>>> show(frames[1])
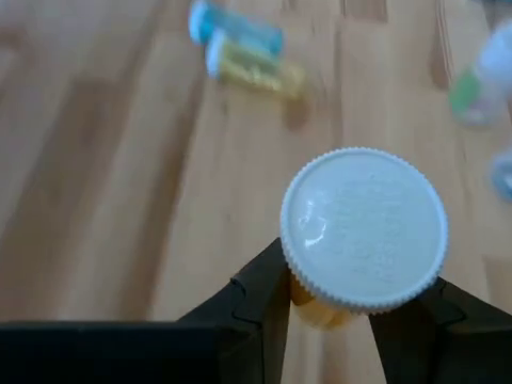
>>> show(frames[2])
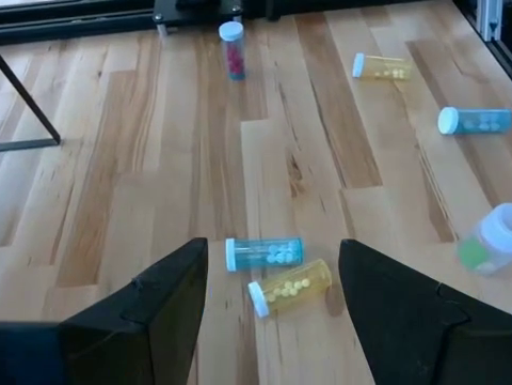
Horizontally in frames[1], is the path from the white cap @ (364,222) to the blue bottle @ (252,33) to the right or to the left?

left

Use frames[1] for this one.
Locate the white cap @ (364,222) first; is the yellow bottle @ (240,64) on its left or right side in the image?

left

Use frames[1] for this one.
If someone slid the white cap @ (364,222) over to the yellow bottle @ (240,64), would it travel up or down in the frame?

up

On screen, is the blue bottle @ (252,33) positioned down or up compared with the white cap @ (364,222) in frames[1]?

up

